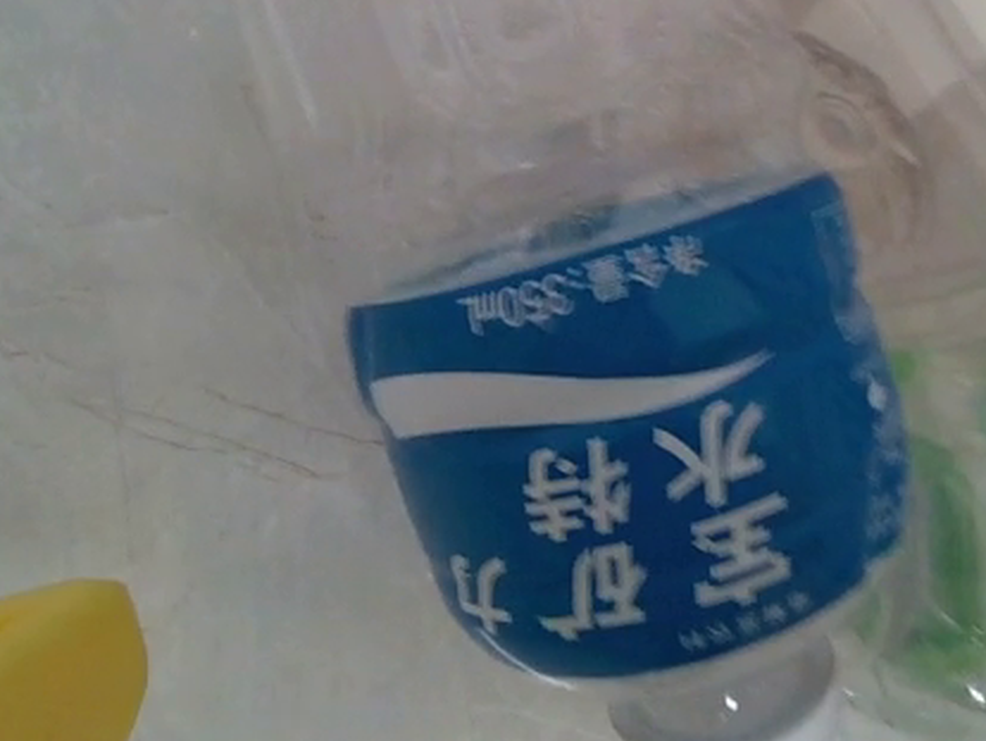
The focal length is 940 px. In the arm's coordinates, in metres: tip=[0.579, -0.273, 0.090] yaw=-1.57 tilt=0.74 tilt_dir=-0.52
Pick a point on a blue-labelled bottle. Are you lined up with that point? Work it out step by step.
Blue-labelled bottle: at (639, 511)
Spot straight below the gripper: (581, 616)
Offset right in the picture: about 0.004 m
Offset up in the picture: about 0.011 m
Picture right, in the arm's axes = (cos(yaw), sin(yaw)) = (cos(-1.57), sin(-1.57)) = (0.001, -1.000)
Picture up, in the arm's axes = (-sin(yaw), cos(yaw)) = (1.000, 0.001)
Move = offset right * picture right + offset up * picture up = 0.004 * (0.001, -1.000) + 0.011 * (1.000, 0.001) = (0.011, -0.004) m
Target = tip + move = (0.579, -0.273) + (0.011, -0.004) = (0.590, -0.277) m
Distance to move = sqrt(0.011^2 + (-0.004)^2) = 0.012 m
Lined up (within 0.02 m)? 0.012 < 0.02, so yes
